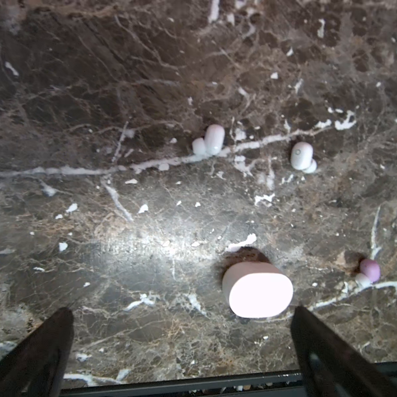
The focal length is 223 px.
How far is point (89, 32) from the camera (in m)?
0.15
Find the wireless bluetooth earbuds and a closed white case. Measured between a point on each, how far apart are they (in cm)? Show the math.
Wireless bluetooth earbuds: at (301, 156), depth ≈ 18.4 cm
Closed white case: at (258, 290), depth ≈ 18.9 cm
Gap in the image plane ≈ 11.1 cm
Depth gap = 18.9 − 18.4 = 0.5 cm
Straight-line distance = √(gap in the image plane² + depth gap²) = √(11.1² + 0.5²) = 11.1 cm
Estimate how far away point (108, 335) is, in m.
0.20
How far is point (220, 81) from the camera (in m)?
0.17
